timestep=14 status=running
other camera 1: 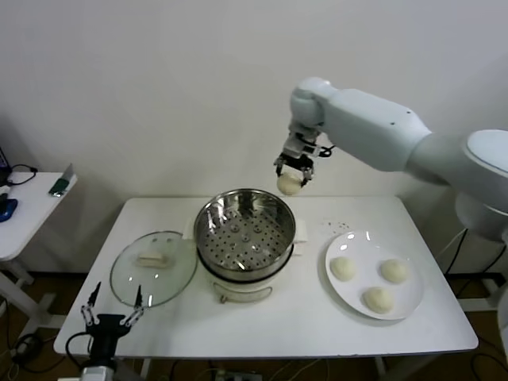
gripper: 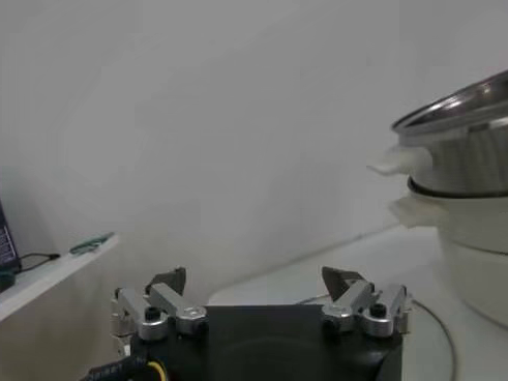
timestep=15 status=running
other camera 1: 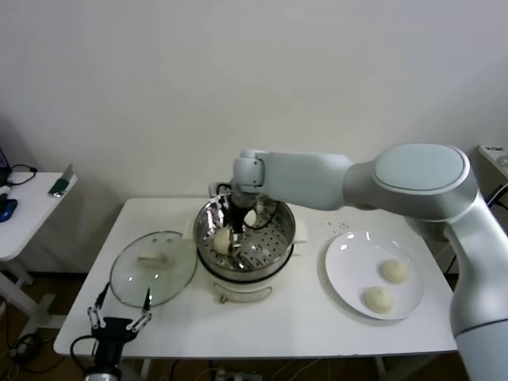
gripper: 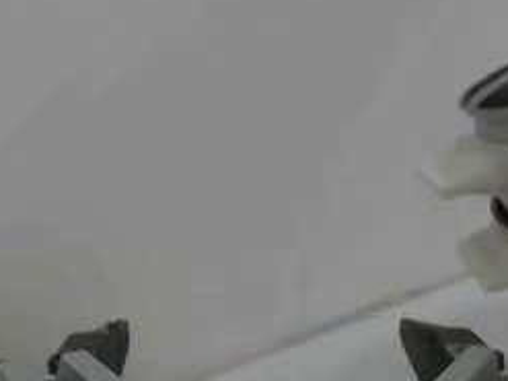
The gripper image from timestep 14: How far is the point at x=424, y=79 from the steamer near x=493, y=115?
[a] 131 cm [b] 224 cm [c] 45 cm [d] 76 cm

c

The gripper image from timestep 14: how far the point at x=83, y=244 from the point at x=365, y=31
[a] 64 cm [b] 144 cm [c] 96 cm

a

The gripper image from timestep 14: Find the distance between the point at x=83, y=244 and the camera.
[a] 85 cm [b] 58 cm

b

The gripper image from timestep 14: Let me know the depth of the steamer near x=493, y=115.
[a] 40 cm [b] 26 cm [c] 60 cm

b

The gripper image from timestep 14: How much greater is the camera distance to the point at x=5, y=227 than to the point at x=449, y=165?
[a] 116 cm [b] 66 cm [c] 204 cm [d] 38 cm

d

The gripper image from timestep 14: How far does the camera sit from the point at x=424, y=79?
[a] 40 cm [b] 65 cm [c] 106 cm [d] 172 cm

b

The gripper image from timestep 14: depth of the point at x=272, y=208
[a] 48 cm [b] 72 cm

b

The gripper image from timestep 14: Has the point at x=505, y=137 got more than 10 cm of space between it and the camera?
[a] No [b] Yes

b

